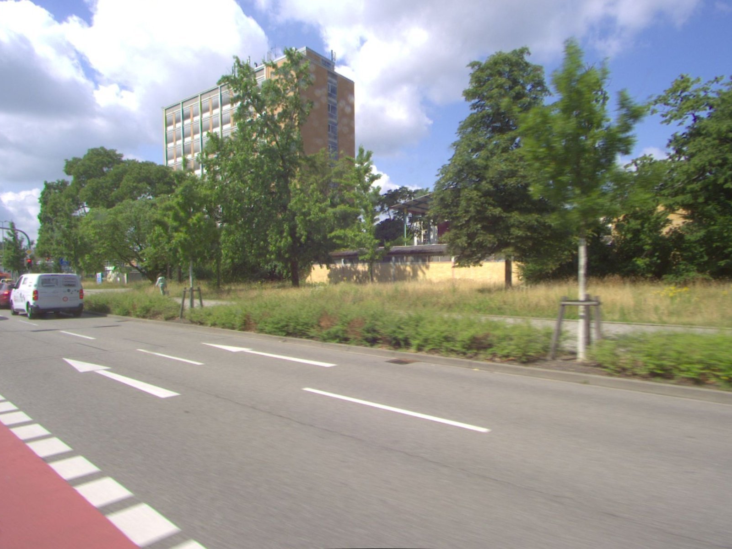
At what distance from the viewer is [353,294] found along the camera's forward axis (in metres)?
19.9

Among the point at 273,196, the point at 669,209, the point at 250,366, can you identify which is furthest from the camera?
the point at 273,196

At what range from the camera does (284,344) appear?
11206 mm

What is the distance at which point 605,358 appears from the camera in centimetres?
694

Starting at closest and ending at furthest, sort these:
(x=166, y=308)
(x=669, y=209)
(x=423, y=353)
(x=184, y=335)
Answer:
(x=423, y=353) < (x=184, y=335) < (x=166, y=308) < (x=669, y=209)

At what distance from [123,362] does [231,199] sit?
78.2 ft

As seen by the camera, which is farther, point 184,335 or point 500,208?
point 500,208

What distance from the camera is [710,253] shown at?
942 inches

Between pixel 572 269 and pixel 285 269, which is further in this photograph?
pixel 285 269

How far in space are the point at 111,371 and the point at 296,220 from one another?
21.5 metres

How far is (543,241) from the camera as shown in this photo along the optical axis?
21749 millimetres

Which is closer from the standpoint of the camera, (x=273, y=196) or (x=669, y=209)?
(x=669, y=209)

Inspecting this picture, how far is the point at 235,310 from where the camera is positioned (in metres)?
14.0

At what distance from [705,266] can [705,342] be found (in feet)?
57.3

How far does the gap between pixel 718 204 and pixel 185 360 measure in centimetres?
2688

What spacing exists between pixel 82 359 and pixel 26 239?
42.5 meters

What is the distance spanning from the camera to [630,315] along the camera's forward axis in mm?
12644

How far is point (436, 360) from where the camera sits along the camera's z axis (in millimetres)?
8606

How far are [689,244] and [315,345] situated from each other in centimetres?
1982

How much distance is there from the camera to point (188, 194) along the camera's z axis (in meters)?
16.4

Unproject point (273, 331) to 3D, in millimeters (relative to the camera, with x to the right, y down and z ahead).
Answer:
(-2560, 1516, 12481)

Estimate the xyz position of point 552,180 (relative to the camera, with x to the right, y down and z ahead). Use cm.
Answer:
(316, -152, 758)

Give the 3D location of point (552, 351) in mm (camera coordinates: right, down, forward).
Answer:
(3290, 1304, 7812)
